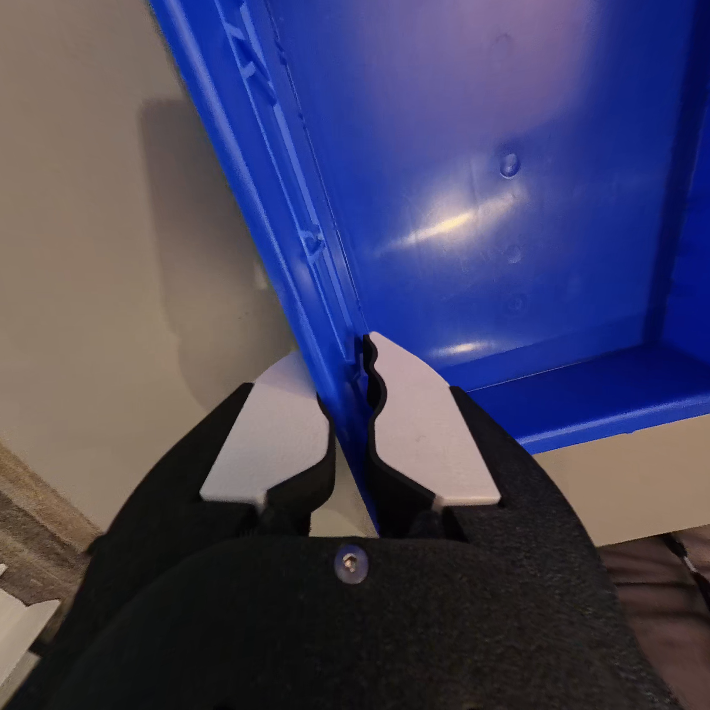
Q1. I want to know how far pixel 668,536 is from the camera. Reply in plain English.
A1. The z-distance from the camera to pixel 668,536 is 0.370 m.

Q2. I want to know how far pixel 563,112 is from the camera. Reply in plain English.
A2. The z-distance from the camera to pixel 563,112 is 0.142 m.

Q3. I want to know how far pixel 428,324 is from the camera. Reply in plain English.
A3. The z-distance from the camera to pixel 428,324 is 0.187 m.

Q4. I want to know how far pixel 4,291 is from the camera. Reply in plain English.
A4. The z-distance from the camera to pixel 4,291 is 0.169 m.

